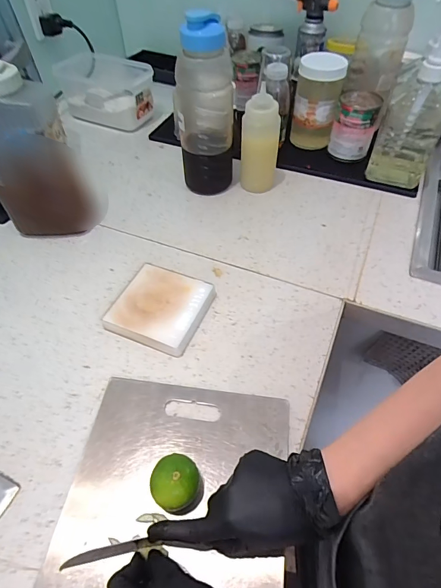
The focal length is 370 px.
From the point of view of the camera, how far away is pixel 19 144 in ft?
1.689

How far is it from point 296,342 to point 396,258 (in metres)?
0.245

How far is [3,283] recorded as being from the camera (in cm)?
56.5

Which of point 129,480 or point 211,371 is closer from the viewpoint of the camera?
point 129,480

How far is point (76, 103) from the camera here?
33.15 inches

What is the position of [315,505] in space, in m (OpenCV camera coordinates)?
(0.080, 0.178, 0.308)

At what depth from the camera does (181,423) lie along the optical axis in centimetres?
43.5

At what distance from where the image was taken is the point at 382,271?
58.7 cm

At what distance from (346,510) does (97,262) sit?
0.484 metres

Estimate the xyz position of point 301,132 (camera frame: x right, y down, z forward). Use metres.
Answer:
(0.168, -0.335, 0.757)

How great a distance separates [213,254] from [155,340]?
0.626 feet

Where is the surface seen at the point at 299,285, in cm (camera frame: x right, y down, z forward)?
(12.3, -1.2, 56.9)

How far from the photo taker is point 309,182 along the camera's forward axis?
28.85 inches

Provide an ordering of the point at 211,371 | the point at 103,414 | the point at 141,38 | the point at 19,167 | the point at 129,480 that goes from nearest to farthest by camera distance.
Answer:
the point at 129,480
the point at 103,414
the point at 211,371
the point at 19,167
the point at 141,38

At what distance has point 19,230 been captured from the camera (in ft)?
2.041

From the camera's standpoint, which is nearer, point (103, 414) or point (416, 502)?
point (416, 502)

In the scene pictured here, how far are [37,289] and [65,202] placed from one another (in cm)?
15.0

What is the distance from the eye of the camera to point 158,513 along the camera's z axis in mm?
375

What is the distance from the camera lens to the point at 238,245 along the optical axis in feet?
2.042

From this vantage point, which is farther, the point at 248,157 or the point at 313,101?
the point at 313,101

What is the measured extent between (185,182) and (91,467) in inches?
20.09

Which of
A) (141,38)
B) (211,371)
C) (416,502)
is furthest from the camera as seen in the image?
(141,38)

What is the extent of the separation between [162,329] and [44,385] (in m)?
0.164
